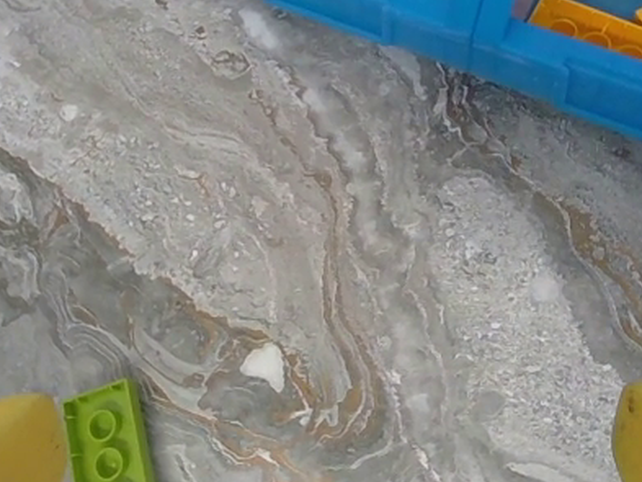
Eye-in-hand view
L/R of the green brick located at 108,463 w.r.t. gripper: Left.
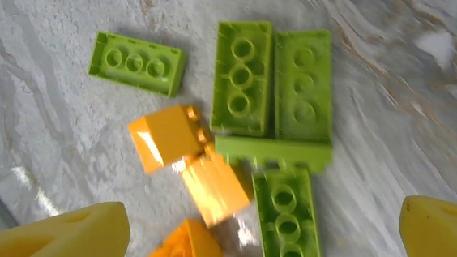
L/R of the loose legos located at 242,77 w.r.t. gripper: Left.
